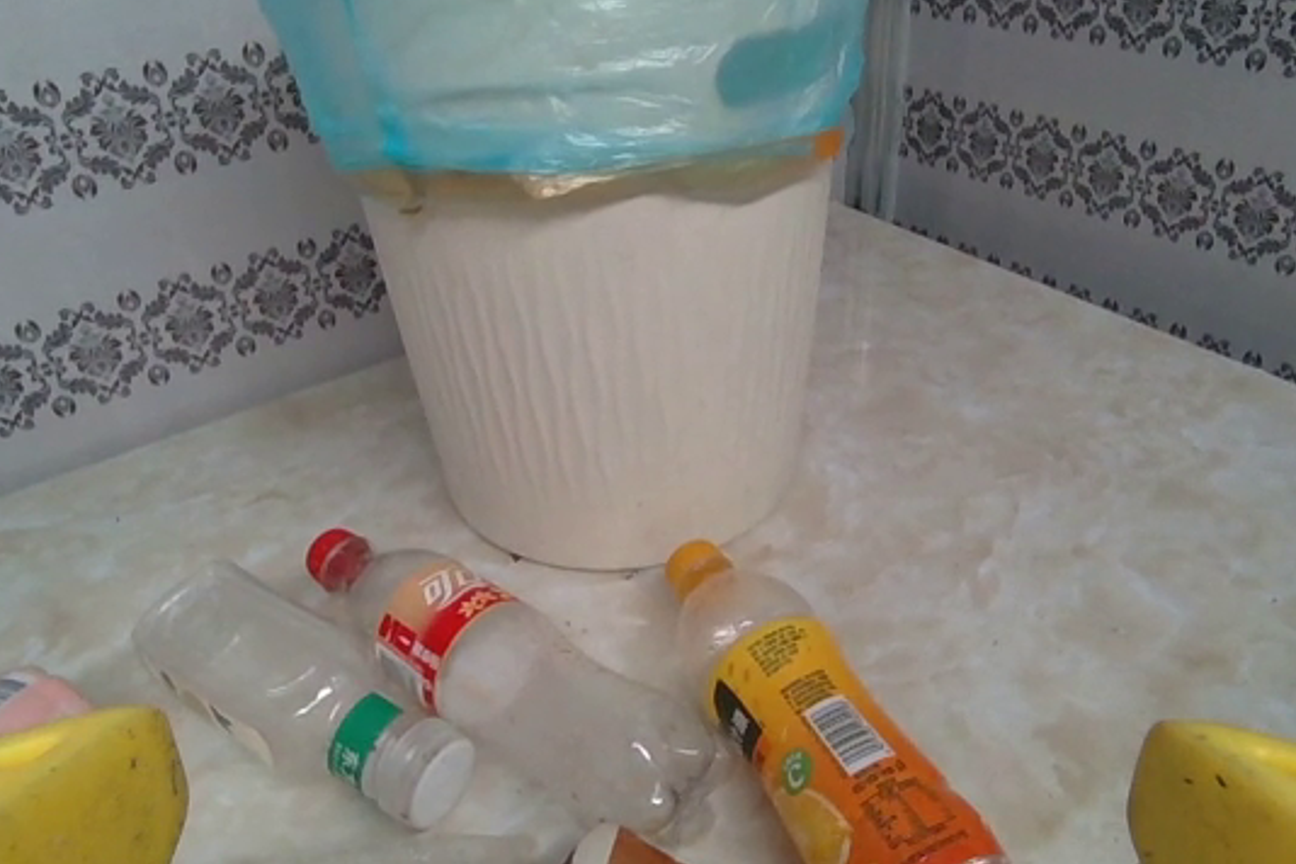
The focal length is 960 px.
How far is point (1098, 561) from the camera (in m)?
0.500
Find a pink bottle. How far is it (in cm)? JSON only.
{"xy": [25, 697], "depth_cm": 38.3}
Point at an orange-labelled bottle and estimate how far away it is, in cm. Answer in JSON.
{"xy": [894, 845], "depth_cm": 31.0}
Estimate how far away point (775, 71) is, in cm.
38.4
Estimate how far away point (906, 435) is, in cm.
60.7
